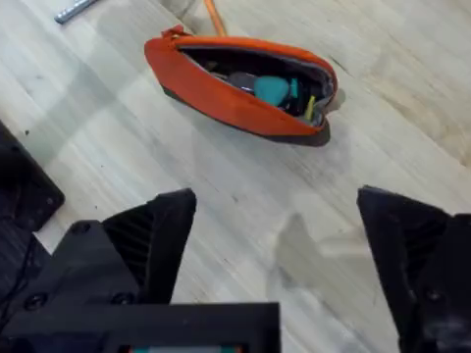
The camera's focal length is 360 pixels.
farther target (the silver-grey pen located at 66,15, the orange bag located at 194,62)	silver-grey pen
